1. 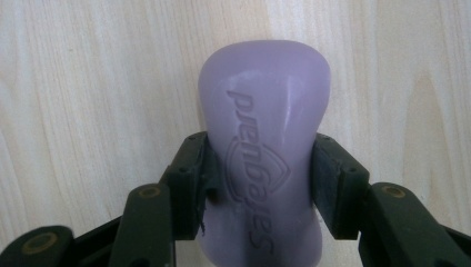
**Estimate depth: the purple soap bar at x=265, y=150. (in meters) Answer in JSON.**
{"result_m": 0.075}

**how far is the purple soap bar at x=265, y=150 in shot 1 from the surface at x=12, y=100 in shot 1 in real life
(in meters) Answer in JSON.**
{"result_m": 0.136}

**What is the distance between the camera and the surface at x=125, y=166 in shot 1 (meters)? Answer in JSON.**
{"result_m": 0.128}

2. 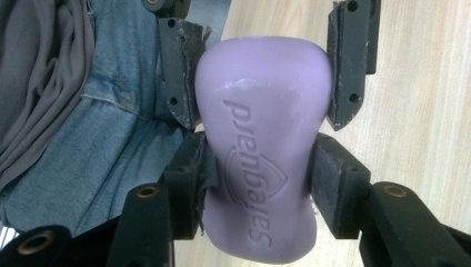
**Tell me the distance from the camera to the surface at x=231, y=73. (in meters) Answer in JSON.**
{"result_m": 0.072}

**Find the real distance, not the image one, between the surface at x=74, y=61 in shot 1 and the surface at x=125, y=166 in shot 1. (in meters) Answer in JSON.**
{"result_m": 0.059}

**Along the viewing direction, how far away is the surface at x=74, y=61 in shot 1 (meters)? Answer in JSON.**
{"result_m": 0.122}

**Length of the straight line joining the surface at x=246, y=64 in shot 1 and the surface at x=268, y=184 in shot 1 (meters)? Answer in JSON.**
{"result_m": 0.037}

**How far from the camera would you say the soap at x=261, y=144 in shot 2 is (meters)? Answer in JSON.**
{"result_m": 0.076}

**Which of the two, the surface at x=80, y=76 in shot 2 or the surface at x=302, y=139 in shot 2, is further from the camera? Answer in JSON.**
{"result": "surface at x=80, y=76 in shot 2"}

